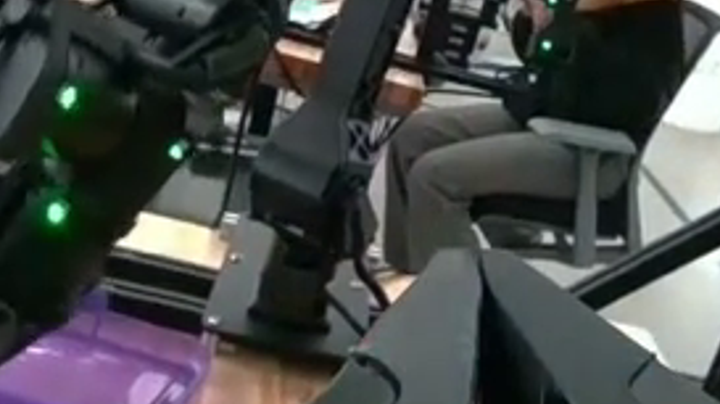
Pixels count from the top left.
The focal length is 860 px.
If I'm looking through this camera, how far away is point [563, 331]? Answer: 3.1 inches
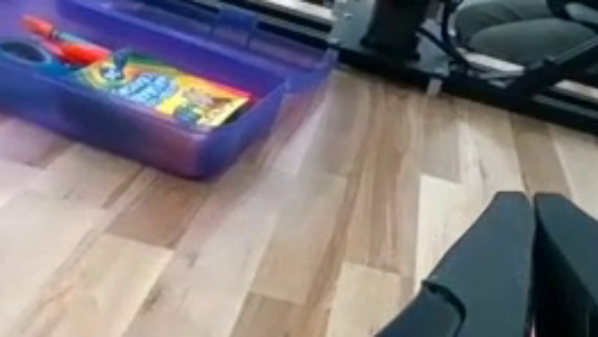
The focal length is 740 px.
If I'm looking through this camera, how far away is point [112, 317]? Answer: 14.6 inches
